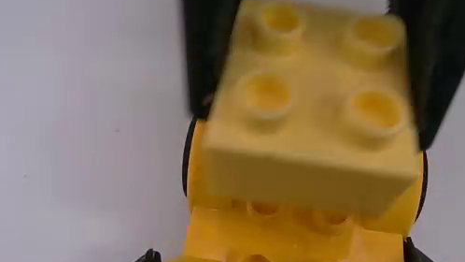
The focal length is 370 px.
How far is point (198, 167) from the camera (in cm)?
8.8
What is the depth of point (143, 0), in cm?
16.2
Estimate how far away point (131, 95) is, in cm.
13.4
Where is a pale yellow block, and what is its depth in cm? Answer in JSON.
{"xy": [312, 97], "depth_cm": 6.2}
